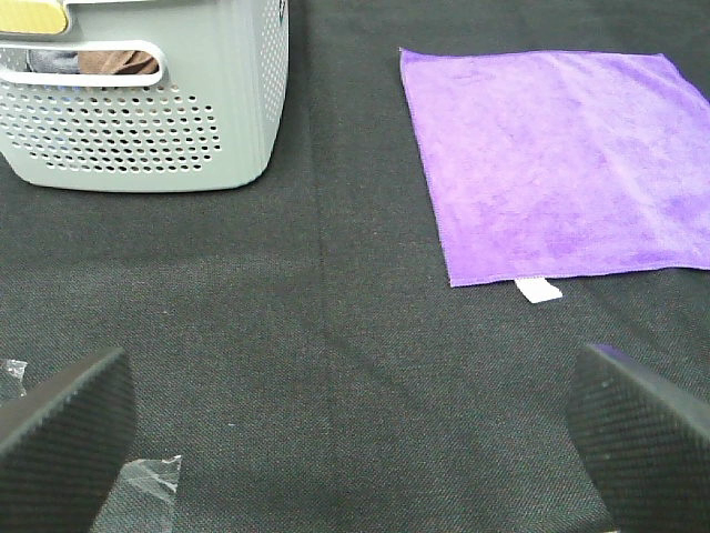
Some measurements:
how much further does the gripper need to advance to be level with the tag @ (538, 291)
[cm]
I'd say 29 cm.
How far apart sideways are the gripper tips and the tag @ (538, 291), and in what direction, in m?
0.15 m to the right, roughly.
